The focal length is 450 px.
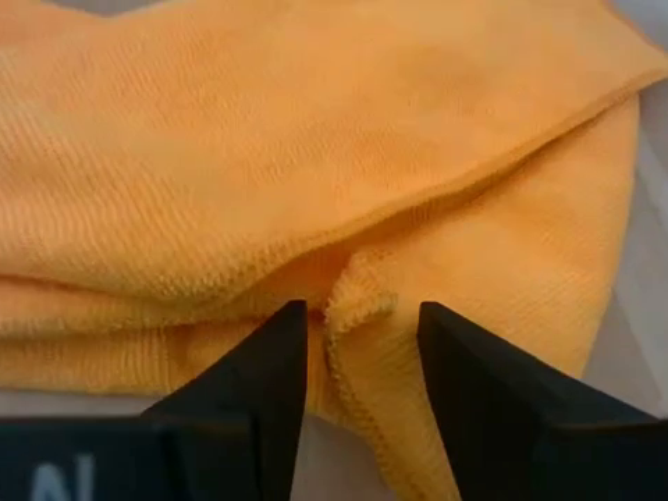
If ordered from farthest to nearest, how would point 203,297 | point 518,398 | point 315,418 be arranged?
1. point 315,418
2. point 203,297
3. point 518,398

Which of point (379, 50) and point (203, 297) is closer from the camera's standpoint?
point (203, 297)

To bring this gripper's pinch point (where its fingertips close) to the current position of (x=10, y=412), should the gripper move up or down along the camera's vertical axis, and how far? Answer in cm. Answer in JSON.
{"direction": "down", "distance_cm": 2.5}

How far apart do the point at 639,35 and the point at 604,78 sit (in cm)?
4.1

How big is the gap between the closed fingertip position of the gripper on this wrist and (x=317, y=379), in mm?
21

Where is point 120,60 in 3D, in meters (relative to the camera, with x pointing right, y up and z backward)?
(-0.063, 0.056, -0.130)

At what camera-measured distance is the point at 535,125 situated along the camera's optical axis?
146 mm

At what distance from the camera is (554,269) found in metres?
0.127

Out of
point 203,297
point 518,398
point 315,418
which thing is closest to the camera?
point 518,398

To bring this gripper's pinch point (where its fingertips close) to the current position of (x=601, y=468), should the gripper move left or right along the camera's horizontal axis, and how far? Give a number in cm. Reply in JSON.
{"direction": "right", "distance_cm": 2.0}

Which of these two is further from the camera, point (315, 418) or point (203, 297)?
point (315, 418)

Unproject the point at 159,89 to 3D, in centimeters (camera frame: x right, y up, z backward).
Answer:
(-5.1, 4.7, -13.0)

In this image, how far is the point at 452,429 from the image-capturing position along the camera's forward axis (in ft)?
0.284

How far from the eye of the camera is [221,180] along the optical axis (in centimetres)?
11.7

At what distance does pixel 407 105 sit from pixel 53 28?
4.84 inches

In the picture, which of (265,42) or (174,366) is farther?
(265,42)

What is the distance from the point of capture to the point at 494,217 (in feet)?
0.440

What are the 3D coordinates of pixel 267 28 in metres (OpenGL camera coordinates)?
(-0.022, 0.073, -0.147)

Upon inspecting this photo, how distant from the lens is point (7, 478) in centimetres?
3.3

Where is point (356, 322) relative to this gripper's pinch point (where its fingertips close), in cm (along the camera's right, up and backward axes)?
(-0.4, 0.2, 0.3)

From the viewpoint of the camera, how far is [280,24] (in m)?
0.149

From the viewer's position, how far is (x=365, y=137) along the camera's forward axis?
134 millimetres

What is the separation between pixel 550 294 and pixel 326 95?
0.087 metres

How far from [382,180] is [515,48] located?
79 mm

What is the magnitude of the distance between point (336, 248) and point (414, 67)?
0.235 ft

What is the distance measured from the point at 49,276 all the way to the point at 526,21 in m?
0.177

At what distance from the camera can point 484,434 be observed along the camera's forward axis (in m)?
0.074
